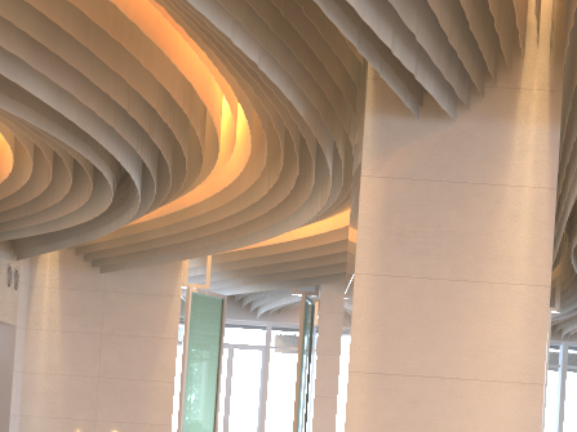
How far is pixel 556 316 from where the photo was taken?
19.5 metres

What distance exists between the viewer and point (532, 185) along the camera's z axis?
24.2 ft

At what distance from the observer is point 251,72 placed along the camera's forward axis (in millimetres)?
7346

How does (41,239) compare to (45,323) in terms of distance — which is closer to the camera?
(41,239)

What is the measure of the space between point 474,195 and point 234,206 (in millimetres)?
5679

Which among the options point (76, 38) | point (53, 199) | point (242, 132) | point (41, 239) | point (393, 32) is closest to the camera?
point (393, 32)

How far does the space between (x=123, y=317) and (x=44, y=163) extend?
5.25m

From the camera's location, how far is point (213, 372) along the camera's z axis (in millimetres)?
17719

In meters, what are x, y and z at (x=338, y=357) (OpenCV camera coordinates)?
(0.74, 2.08, 16.73)

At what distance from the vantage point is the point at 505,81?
751 cm

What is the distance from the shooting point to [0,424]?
53.3 feet

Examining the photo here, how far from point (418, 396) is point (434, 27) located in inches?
88.5

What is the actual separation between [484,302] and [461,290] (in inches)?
6.5

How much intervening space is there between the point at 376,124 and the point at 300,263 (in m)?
9.09

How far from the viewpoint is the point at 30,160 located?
12.0 meters

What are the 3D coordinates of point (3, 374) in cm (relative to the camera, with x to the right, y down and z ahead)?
(-412, 228, 1638)

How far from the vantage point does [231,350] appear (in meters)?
24.4

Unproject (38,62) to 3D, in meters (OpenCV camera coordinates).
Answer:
(-1.53, -0.92, 7.24)

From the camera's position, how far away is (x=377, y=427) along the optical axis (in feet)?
23.4

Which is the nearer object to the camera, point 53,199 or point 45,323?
point 53,199

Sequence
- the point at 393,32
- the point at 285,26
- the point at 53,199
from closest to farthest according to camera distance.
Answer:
1. the point at 393,32
2. the point at 285,26
3. the point at 53,199

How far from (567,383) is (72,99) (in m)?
18.3
